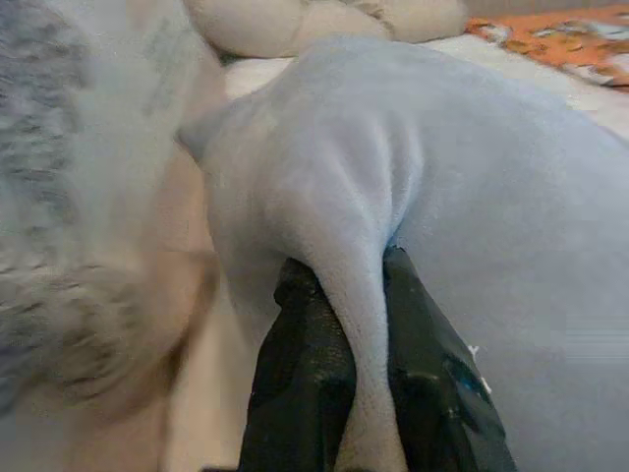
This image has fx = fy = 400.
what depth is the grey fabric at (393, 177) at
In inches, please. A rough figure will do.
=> ~4 in.
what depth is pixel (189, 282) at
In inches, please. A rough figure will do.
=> ~13 in.
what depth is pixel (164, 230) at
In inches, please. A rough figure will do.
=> ~12 in.
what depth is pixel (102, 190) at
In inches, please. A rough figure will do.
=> ~10 in.
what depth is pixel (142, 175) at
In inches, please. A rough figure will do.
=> ~12 in.
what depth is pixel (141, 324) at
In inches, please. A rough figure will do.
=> ~9 in.
